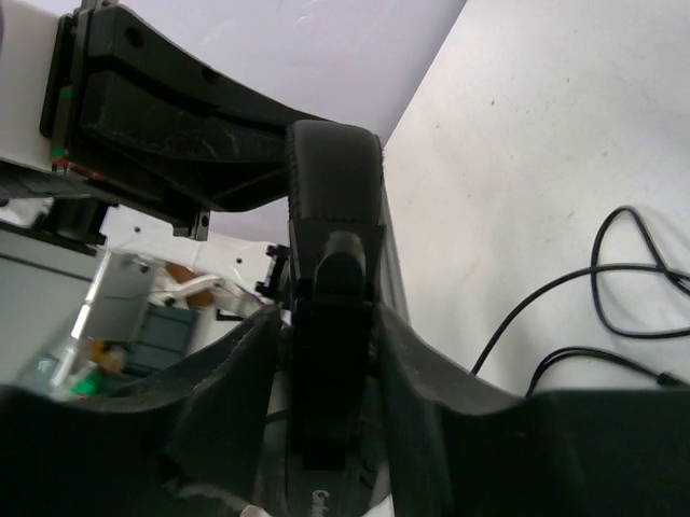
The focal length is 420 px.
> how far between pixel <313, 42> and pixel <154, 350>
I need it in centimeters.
around 189.0 centimeters
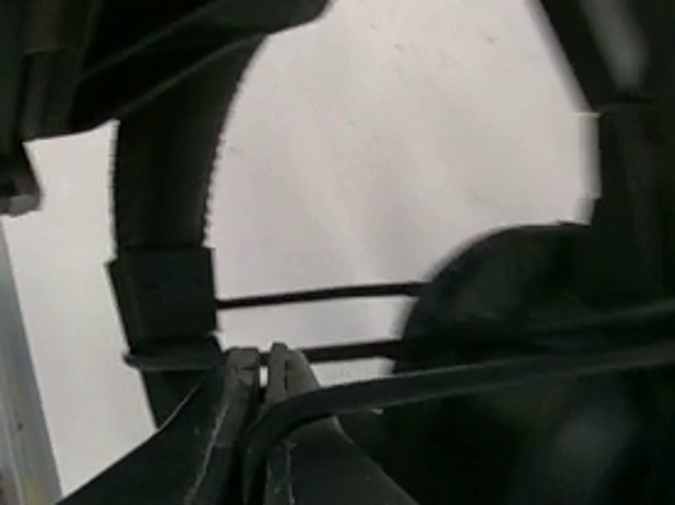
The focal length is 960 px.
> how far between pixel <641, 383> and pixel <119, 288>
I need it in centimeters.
around 14.5 centimeters
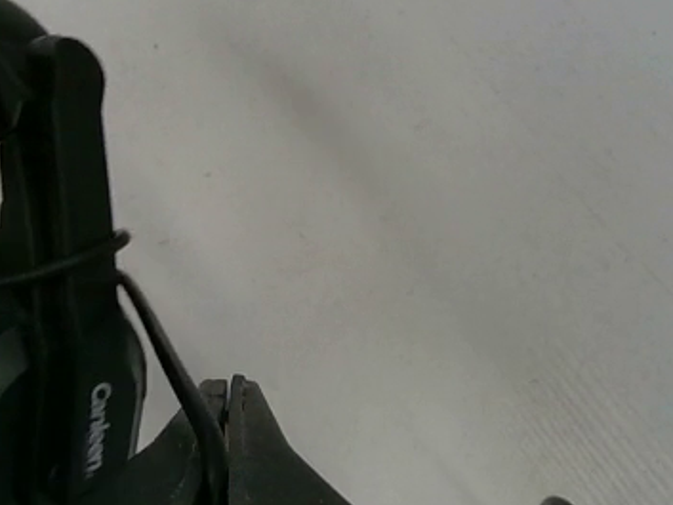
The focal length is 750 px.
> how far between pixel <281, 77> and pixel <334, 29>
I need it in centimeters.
around 3.9 centimeters
